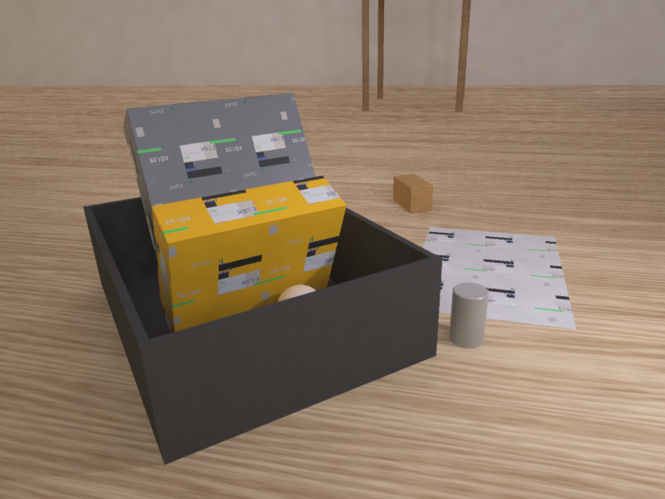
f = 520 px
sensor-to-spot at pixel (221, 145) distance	630 millimetres
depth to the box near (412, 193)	984 millimetres
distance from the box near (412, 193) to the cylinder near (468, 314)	451 millimetres
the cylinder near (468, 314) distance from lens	569 millimetres
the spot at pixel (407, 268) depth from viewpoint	509 millimetres
